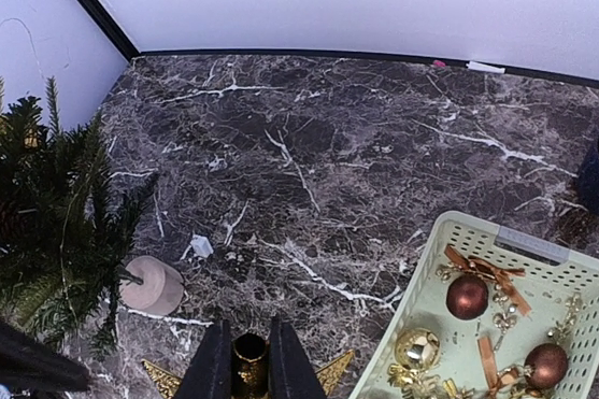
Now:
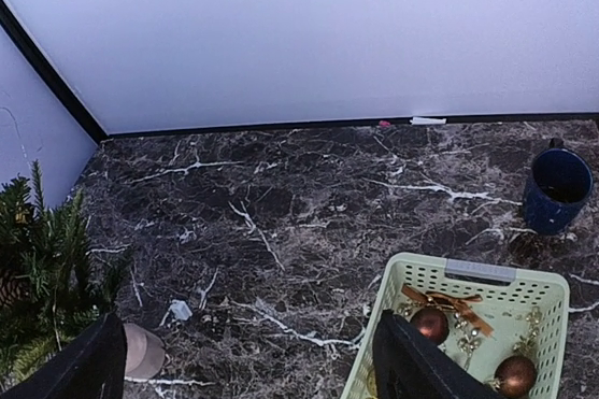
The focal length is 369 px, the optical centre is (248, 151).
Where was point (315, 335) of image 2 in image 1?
[345, 287]
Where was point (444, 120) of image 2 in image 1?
[503, 70]
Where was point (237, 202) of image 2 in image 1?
[274, 131]
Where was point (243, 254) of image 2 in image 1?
[276, 189]
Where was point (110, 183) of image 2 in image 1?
[138, 102]
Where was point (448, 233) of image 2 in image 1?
[498, 195]
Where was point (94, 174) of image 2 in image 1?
[122, 93]
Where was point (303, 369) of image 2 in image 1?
[329, 323]
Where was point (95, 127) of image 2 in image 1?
[126, 43]
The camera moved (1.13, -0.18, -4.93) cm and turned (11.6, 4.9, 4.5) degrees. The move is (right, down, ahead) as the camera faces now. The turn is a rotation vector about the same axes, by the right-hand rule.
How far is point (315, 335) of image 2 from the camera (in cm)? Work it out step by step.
Match in image 1: (345, 287)
Lens distortion: too large to triangulate
Depth by eye ≈ 42.2 cm
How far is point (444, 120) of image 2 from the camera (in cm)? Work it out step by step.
Match in image 1: (503, 70)
Lens distortion: too large to triangulate
Depth by eye ≈ 58.1 cm
